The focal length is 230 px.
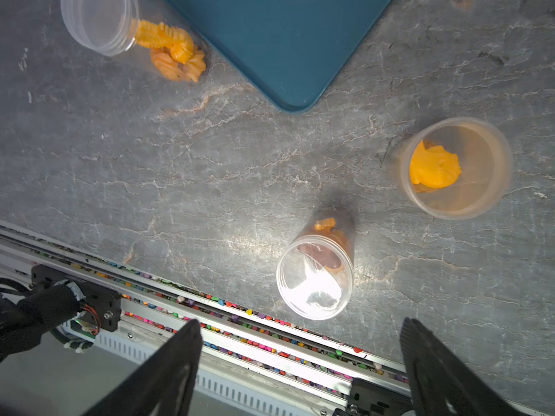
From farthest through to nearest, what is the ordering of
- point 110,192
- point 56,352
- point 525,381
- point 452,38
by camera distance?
point 56,352, point 110,192, point 525,381, point 452,38

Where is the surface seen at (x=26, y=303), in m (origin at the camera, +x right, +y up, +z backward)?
(-0.384, -0.137, -0.405)

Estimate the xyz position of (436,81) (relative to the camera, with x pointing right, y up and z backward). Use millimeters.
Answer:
(174, 129, -235)

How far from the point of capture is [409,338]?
89 mm

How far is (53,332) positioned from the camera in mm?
462

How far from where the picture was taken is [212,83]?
323mm

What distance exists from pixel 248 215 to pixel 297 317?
155 millimetres

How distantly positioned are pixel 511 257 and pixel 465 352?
0.401ft

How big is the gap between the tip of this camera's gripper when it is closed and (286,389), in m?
0.34

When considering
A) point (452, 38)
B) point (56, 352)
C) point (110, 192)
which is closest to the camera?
point (452, 38)

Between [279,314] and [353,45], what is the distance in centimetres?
34.2

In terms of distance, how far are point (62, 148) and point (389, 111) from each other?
0.52m

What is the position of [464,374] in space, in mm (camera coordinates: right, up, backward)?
(56, -46, -65)

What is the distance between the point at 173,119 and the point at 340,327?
0.36 metres

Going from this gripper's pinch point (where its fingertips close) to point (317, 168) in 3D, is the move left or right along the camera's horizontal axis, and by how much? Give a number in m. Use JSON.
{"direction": "right", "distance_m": 0.042}

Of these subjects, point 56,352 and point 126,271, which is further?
point 56,352

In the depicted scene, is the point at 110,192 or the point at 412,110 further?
the point at 110,192

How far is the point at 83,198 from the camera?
1.432 feet

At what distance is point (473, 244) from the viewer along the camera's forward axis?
24.9cm

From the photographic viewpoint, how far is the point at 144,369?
0.251ft

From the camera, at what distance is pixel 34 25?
40.8 centimetres

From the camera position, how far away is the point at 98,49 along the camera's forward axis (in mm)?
224

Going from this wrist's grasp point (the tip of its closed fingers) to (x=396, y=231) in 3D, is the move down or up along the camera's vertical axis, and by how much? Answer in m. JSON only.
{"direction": "up", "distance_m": 0.022}

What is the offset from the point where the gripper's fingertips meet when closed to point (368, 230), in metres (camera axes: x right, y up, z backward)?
(0.106, 0.022, -0.189)

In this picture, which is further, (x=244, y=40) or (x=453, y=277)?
(x=244, y=40)

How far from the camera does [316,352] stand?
0.35 m

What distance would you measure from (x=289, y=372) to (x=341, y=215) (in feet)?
0.81
